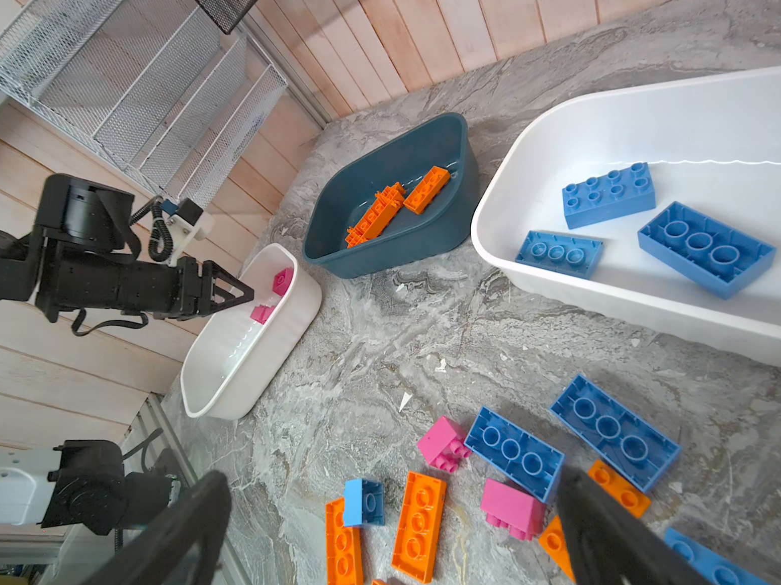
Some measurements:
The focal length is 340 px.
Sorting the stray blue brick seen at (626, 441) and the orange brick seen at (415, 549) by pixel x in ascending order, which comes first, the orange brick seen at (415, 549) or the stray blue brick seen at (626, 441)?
The orange brick.
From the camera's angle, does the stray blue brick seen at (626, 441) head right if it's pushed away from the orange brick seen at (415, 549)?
Yes.
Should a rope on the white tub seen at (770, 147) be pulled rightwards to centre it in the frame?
No.
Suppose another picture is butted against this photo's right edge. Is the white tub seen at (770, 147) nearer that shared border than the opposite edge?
Yes.
